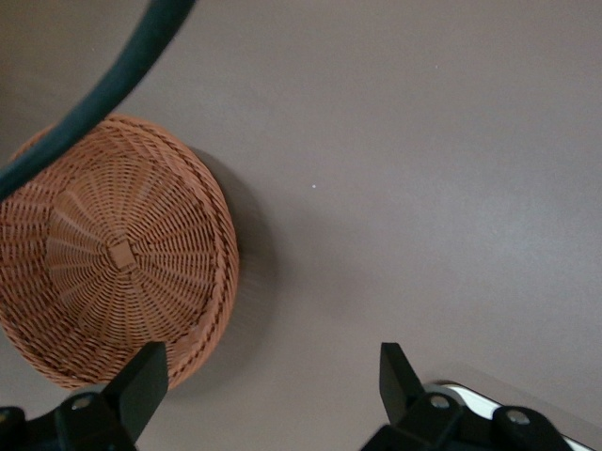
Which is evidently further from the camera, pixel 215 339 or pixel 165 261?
pixel 165 261

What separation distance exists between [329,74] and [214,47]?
0.425 feet

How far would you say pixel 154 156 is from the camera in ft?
1.256

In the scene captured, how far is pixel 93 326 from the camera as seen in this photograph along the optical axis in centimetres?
42.1

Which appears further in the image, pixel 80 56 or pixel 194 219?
pixel 80 56

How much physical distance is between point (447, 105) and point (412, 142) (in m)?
0.047

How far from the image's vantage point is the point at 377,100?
364mm

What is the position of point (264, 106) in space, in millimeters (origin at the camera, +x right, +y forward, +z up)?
(-41, 384, 131)

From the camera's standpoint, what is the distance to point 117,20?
0.410m

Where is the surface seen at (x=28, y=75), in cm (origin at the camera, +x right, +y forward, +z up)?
(-32.8, 43.3, 18.5)

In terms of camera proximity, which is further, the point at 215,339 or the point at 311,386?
the point at 311,386

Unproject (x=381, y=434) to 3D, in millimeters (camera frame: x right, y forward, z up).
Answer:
(18, 85, -48)

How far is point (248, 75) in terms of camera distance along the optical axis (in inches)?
15.20

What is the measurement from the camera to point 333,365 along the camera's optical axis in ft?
1.265

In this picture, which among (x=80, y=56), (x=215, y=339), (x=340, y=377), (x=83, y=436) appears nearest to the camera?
(x=83, y=436)

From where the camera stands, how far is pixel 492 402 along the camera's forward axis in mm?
355

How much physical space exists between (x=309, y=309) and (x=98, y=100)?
10.75 inches

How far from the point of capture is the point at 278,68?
14.96 inches

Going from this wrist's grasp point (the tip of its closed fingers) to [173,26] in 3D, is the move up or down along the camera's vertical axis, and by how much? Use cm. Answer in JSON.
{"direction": "up", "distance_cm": 18.6}

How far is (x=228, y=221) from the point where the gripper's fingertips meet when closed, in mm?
193

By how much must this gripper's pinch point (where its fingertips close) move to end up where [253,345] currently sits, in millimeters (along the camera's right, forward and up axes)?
(-43, 236, -74)

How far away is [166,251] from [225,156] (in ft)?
0.399

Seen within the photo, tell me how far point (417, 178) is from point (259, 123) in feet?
0.568

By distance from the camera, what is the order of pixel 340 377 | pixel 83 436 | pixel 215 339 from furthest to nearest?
pixel 340 377 → pixel 215 339 → pixel 83 436

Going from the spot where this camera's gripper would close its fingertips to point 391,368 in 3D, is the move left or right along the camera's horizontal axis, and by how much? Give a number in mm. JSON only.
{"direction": "right", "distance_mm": 43}

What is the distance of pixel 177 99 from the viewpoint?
401 mm

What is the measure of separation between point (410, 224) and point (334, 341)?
0.477ft
